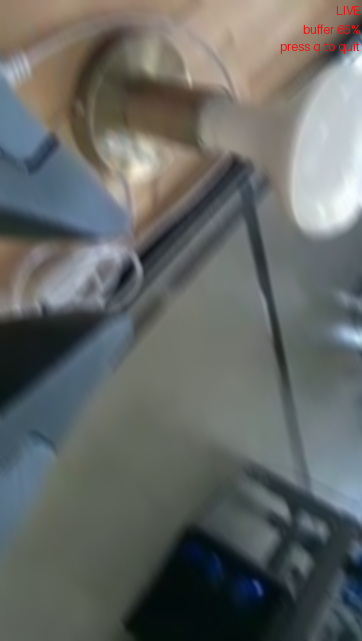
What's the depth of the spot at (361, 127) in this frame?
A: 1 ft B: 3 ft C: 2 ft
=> A
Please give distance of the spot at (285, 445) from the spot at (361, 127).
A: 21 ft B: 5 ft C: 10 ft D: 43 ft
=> C
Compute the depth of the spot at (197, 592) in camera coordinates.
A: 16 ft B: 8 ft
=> B
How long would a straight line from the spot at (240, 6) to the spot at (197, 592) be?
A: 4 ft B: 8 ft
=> B
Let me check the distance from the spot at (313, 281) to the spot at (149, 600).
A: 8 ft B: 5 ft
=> B
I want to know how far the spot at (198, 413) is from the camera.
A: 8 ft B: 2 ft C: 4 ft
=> A
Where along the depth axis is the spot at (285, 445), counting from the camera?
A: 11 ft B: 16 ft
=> A
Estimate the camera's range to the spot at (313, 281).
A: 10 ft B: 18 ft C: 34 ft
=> A
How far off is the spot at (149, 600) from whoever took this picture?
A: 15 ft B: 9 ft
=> B
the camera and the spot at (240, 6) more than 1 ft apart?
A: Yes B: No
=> A
